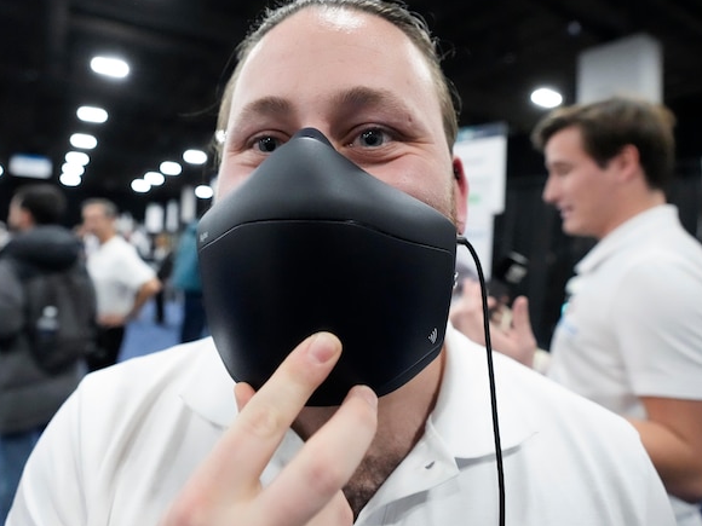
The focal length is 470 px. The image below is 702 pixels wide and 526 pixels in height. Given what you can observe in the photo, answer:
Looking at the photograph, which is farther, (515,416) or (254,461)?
(515,416)

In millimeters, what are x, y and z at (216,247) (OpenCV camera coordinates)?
(-161, -19, 536)

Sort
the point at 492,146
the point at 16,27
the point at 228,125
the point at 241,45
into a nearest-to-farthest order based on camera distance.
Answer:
the point at 228,125
the point at 241,45
the point at 492,146
the point at 16,27

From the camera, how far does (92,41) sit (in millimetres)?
4885

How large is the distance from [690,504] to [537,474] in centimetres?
68

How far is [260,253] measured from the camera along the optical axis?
0.50 meters

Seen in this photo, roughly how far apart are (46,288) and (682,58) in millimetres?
7534

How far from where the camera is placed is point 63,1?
4088 millimetres

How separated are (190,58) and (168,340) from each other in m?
3.73

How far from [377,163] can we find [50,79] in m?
5.58

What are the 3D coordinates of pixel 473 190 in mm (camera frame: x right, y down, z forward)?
(654, -402, 2589)

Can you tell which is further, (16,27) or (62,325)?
(16,27)

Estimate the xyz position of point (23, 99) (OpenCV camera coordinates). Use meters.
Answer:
(-3.18, -1.59, 4.15)

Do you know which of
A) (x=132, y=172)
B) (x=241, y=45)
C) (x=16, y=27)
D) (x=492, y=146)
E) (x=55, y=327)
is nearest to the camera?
(x=241, y=45)

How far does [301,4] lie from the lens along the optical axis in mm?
835

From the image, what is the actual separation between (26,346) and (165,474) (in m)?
1.70

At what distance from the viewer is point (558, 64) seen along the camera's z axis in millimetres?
6727

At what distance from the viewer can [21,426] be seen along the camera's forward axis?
1.88 m

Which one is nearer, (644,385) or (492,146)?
(644,385)

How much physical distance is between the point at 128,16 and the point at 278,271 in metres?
5.18

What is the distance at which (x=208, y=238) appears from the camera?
0.55 m

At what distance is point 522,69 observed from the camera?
694 centimetres

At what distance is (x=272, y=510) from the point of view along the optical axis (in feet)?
1.15
